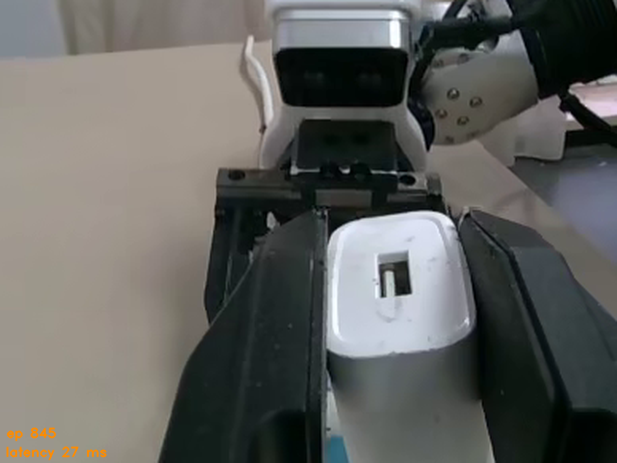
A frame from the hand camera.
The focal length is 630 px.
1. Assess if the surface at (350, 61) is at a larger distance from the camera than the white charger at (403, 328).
yes
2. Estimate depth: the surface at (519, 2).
about 28.0 cm
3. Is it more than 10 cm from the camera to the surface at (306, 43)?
yes
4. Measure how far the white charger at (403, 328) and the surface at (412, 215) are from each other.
about 2.7 cm
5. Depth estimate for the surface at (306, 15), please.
about 18.4 cm
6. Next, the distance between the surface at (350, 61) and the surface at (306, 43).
about 1.5 cm
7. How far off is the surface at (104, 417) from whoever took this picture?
about 22.5 cm
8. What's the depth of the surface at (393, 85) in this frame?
about 20.1 cm
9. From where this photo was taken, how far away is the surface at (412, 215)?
about 10.6 cm
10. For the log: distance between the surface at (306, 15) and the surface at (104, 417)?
about 15.3 cm
